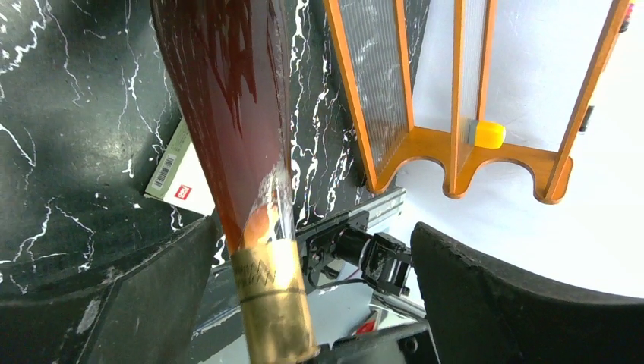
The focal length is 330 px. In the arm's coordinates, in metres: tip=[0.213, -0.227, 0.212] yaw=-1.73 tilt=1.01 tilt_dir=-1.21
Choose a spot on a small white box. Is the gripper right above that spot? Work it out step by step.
Small white box: pixel (178, 186)
Where the gripper would land: (108, 144)
Gap right in the image ≈ 0.031 m
Gap up in the image ≈ -0.038 m
Image right, in the arm's axes = (cos(yaw), sin(yaw)) = (cos(-1.73), sin(-1.73)) = (-0.159, -0.987)
Image up, in the arm's axes = (-sin(yaw), cos(yaw)) = (0.987, -0.159)
Move = gap right * image right + gap up * image up = 0.031 * (-0.159, -0.987) + (-0.038) * (0.987, -0.159) = (-0.042, -0.025) m
Target = tip + move = (0.213, -0.227) + (-0.042, -0.025) = (0.171, -0.252) m
Length of the move = sqrt((-0.042)^2 + (-0.025)^2) = 0.049 m
Lined up (within 0.02 m)? 0.049 >= 0.02, so no
